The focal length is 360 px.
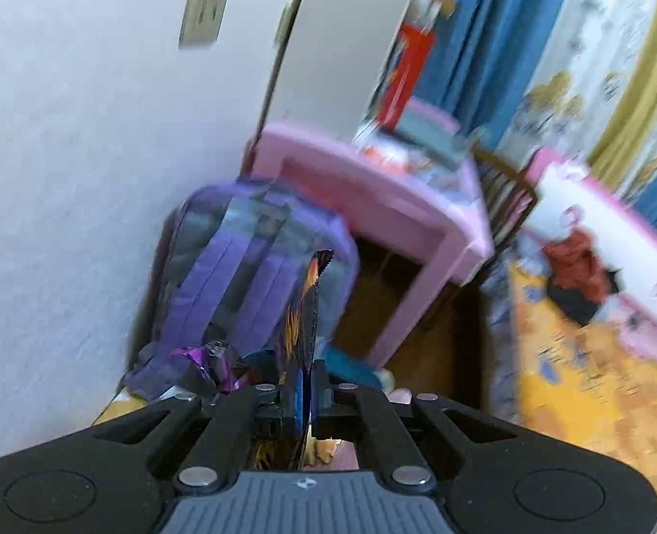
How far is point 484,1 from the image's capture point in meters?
1.210

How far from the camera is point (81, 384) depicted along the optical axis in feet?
1.551

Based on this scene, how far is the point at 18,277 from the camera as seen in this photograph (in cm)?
28.3

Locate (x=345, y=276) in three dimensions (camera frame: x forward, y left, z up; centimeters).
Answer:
(55.8, -2.6, -1.5)

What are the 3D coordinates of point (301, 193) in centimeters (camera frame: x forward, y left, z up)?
(55.4, 4.1, 11.4)

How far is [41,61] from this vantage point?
0.660 ft

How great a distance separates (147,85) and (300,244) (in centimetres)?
30.5

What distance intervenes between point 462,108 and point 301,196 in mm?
1412

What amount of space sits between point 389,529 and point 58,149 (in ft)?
1.299

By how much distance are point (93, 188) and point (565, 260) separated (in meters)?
1.779

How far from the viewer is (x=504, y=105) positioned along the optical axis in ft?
4.775

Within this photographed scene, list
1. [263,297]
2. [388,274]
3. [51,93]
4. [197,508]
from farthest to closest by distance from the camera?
[388,274]
[263,297]
[51,93]
[197,508]

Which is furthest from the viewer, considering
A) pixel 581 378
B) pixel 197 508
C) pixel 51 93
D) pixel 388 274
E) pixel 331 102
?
pixel 388 274

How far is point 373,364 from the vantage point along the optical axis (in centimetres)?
97.1

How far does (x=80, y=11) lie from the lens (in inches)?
8.19

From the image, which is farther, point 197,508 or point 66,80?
point 66,80

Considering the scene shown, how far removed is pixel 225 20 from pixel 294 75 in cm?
25.3

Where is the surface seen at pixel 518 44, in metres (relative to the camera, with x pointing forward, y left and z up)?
(1.281, -0.894, 1.029)

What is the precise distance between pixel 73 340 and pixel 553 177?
1.954m

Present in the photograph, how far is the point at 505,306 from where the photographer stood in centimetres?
136.5

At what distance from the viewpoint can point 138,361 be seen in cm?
60.7

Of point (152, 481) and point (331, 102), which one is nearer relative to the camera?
point (152, 481)

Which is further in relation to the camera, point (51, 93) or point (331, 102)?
point (331, 102)
